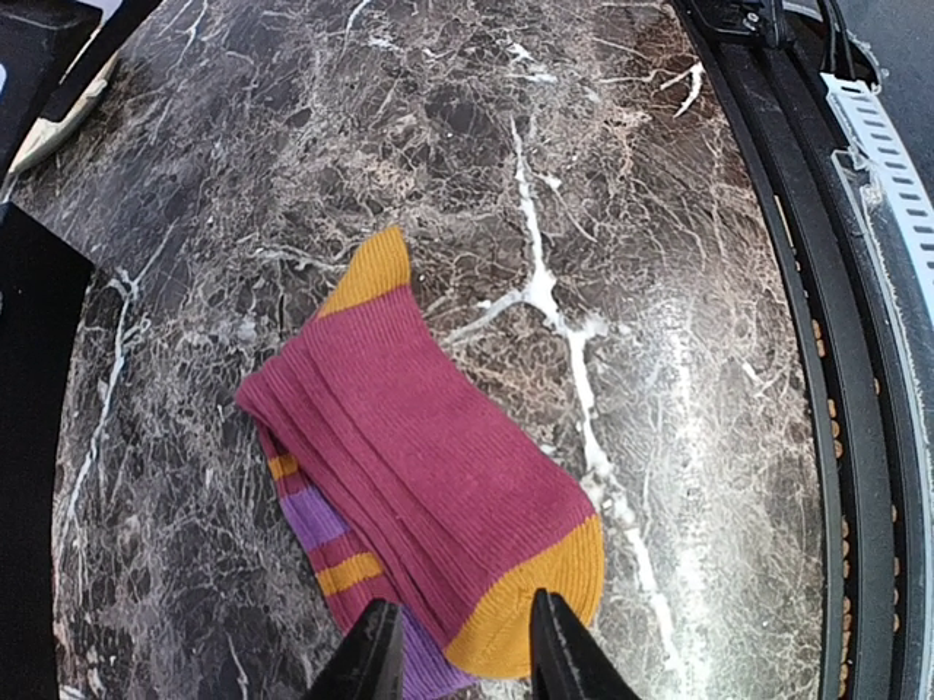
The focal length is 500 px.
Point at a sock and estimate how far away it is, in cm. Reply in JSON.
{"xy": [475, 524], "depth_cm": 16.5}
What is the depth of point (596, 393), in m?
0.187
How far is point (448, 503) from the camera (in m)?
0.169
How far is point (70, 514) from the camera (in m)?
0.200
